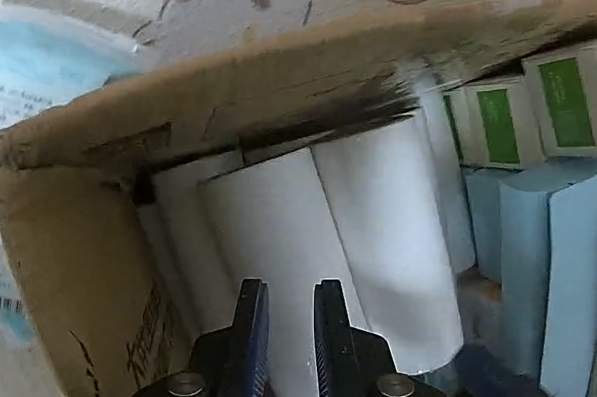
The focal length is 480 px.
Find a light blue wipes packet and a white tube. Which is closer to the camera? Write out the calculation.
Light blue wipes packet: pixel (41, 58), depth ~ 20.2 cm
White tube: pixel (375, 176), depth ~ 16.5 cm
Depths: 16.5 < 20.2
Closer: white tube
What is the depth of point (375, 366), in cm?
8.8
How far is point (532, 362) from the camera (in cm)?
20.2
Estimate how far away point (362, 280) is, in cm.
17.4
